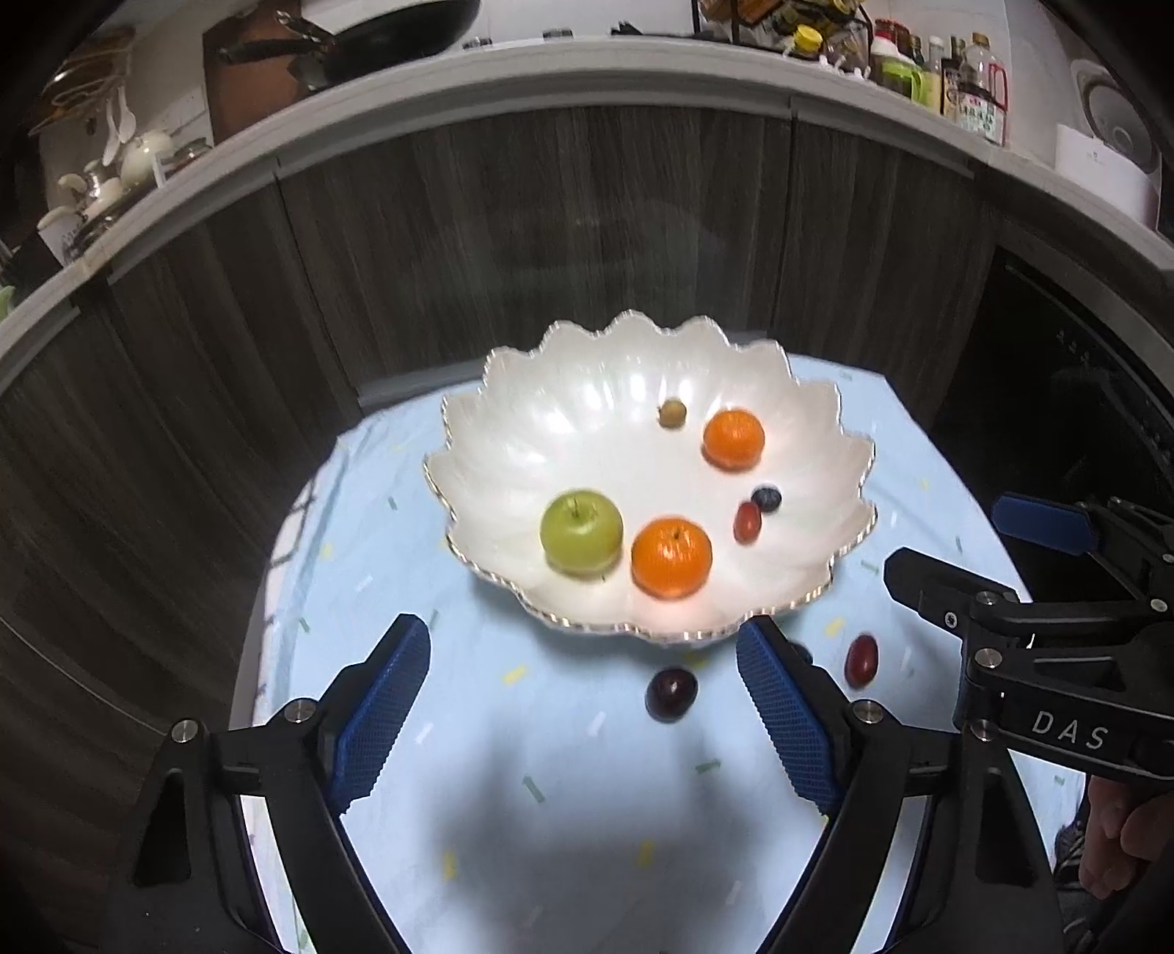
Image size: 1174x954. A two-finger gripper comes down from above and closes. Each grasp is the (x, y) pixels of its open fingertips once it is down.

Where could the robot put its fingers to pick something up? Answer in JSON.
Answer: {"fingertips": [[831, 657], [888, 663]]}

